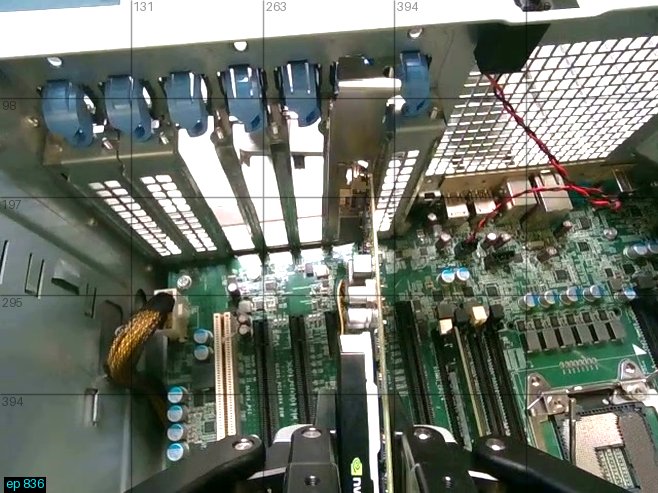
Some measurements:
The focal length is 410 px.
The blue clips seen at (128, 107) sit 13.6cm from the camera.
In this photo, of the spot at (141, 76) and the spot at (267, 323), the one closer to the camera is the spot at (141, 76).
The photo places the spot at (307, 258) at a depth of 25.0cm.
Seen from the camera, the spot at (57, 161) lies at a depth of 14.4cm.
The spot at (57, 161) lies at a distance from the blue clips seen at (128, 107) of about 3.5cm.
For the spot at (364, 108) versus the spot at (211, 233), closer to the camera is the spot at (364, 108).
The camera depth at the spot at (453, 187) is 24.2cm.
